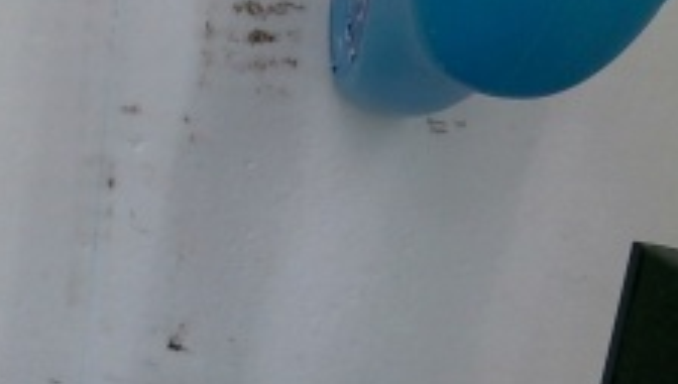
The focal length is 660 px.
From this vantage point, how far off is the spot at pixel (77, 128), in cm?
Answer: 26.5 cm
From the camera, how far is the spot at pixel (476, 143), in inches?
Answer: 11.2 in
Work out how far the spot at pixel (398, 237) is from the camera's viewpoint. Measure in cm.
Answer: 28.5 cm
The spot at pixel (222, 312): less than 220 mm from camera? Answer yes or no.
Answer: no
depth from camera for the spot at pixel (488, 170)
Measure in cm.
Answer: 28.7 cm
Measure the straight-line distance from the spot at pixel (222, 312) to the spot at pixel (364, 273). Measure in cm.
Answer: 6.4 cm
